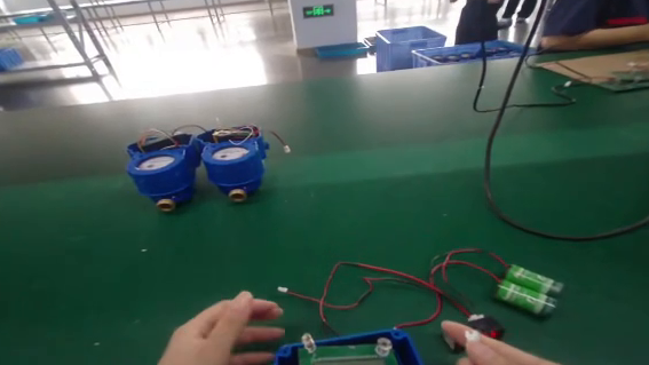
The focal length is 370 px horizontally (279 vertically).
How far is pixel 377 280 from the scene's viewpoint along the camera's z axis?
42.2 centimetres

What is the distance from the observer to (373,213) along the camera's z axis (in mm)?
527

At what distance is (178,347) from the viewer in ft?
0.870

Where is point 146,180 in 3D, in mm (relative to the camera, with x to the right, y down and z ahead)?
(-258, -5, 517)

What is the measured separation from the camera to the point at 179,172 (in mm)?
536

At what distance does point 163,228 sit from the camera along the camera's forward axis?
0.532 metres

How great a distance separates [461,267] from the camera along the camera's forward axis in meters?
0.420

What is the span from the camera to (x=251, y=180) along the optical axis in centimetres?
54.3

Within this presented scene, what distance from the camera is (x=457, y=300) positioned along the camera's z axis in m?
0.393

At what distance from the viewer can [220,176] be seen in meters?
0.520
